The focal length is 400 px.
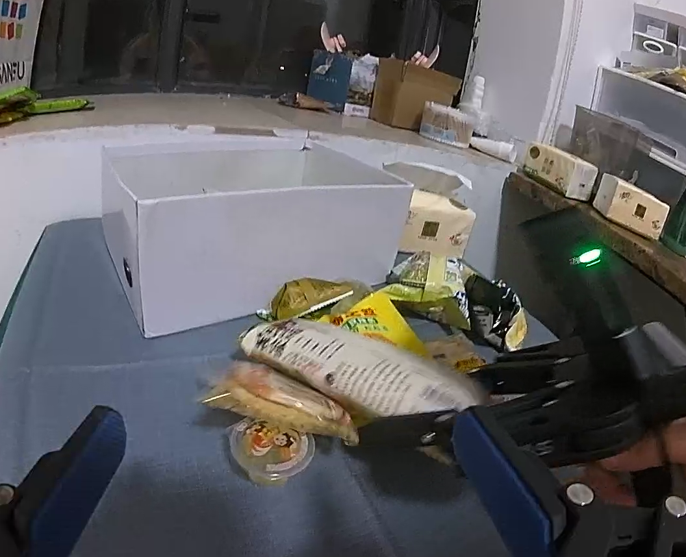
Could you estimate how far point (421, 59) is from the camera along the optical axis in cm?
95.8

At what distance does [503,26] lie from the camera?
81.0 centimetres

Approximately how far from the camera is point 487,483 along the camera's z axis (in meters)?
0.09

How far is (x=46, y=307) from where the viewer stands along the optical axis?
0.30 m

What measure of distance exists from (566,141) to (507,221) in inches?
10.35

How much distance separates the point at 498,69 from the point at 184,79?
32.15 inches

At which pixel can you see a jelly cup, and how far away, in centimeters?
(271, 444), 20.8 centimeters

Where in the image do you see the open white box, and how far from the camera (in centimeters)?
(260, 228), 32.0 centimeters

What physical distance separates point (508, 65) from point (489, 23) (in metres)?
0.14

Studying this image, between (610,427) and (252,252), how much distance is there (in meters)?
0.28

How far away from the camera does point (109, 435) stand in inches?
3.43

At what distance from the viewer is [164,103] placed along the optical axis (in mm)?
679

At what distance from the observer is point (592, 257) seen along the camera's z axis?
0.458ft

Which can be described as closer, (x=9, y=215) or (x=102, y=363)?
(x=102, y=363)

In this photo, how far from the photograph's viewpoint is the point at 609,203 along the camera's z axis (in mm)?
623

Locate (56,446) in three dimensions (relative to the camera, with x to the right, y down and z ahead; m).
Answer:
(-0.178, 0.106, 0.188)

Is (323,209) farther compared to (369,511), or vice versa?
(323,209)

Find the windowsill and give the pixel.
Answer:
[144,110]

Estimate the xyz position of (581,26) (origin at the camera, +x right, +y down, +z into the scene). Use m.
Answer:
(0.570, -0.576, 0.663)
